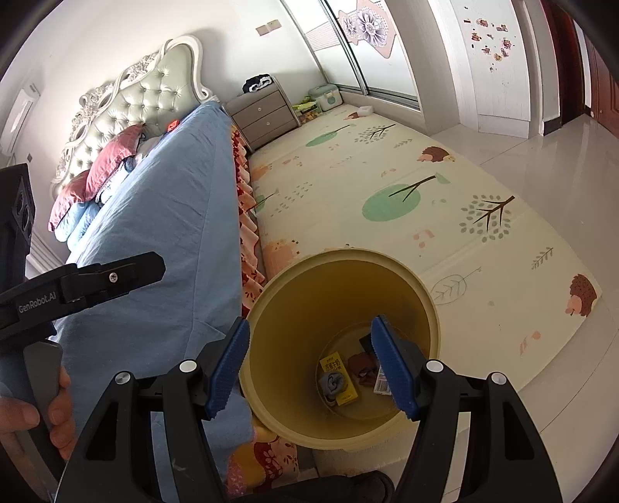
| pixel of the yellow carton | 334,365 |
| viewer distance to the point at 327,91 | 150.2 cm |
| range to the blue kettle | no blue kettle in view |
